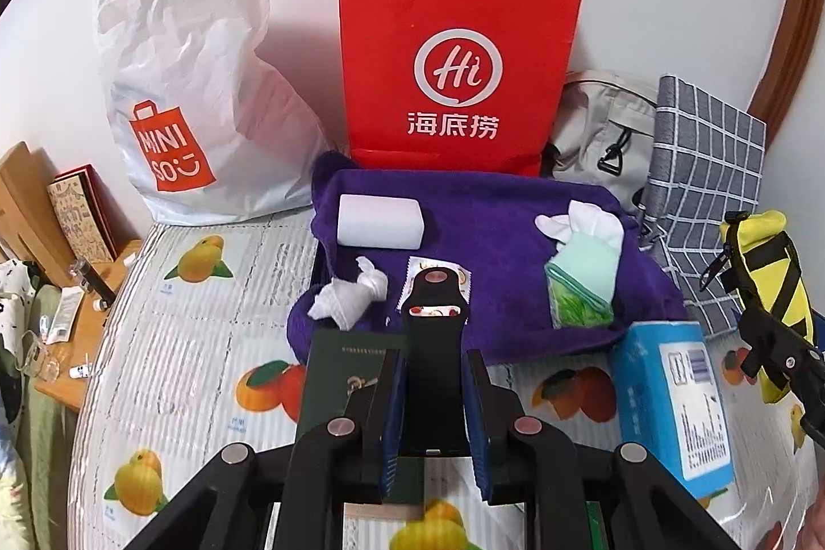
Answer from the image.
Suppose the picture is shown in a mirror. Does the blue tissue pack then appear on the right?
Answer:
no
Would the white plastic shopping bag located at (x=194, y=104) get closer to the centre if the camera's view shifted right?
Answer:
no
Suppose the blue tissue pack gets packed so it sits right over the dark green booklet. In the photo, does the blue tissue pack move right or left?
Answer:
left
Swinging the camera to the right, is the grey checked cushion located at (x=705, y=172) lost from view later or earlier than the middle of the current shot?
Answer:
later
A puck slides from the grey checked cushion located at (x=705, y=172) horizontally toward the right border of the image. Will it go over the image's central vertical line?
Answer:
no
